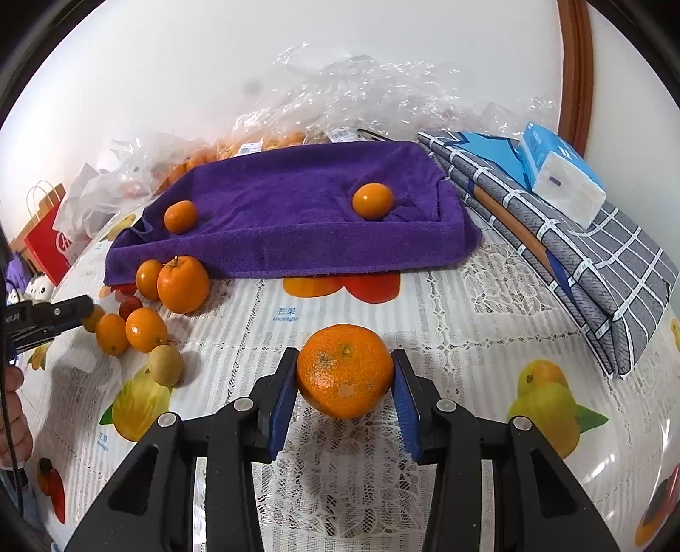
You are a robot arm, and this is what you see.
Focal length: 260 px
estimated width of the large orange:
4 cm
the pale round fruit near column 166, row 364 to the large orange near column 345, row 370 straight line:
11 cm
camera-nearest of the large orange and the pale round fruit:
the large orange
